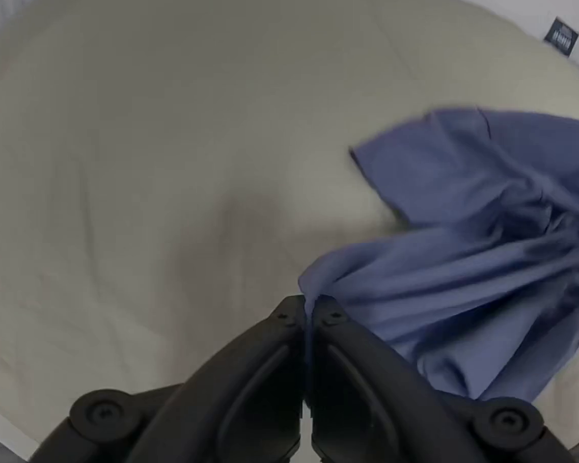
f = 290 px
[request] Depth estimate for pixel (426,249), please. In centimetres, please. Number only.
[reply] 20
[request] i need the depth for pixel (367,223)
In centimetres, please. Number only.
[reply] 23
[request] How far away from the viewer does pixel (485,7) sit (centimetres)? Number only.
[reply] 66
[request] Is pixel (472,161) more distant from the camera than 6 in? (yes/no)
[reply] Yes
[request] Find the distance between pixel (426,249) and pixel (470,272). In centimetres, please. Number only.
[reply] 4
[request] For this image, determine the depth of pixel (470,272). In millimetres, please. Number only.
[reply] 192
